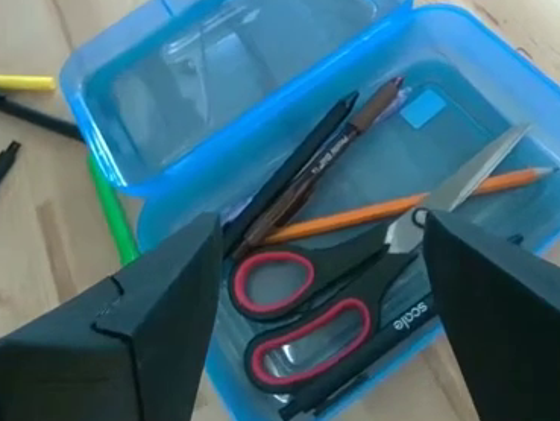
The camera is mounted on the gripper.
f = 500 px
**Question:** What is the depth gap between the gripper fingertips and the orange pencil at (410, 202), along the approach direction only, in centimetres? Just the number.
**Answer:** 14.1

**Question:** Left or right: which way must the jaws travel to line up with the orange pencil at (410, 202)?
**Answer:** right

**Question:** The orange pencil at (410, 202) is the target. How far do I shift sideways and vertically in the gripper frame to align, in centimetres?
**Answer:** 5.4 right, 5.9 down

